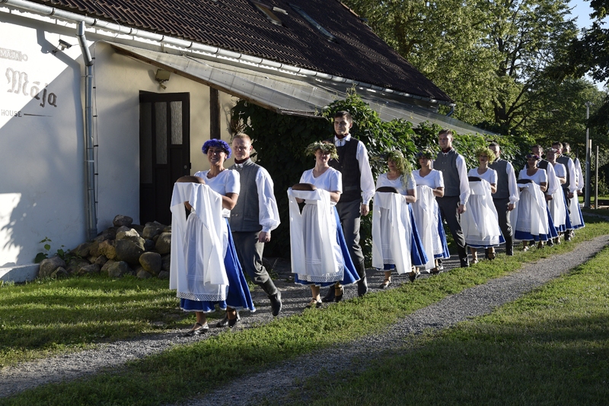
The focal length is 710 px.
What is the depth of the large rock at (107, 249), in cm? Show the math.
Edge pixels: (108, 239), (108, 259)
Real size: about 27.8 cm
Size in pixels = 259 - 239 = 20 px
Depth = focal length * real size / size in pixels = 710 * 27.8 / 20 = 986.9 cm
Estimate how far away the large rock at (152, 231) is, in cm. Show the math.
Edge pixels: (155, 220), (147, 239)
Real size: about 29.8 cm
Size in pixels = sqrt((155 - 147)^2 + (239 - 220)^2) = 21 px
Depth = focal length * real size / size in pixels = 710 * 29.8 / 21 = 1007.5 cm
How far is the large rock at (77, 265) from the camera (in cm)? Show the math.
Edge pixels: (69, 274), (88, 260)
Real size: about 33.9 cm
Size in pixels = sqrt((88 - 69)^2 + (274 - 260)^2) = 24 px
Depth = focal length * real size / size in pixels = 710 * 33.9 / 24 = 1002.9 cm
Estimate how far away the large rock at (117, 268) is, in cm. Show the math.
Edge pixels: (102, 269), (130, 269)
Real size: about 39.3 cm
Size in pixels = 130 - 102 = 28 px
Depth = focal length * real size / size in pixels = 710 * 39.3 / 28 = 996.5 cm
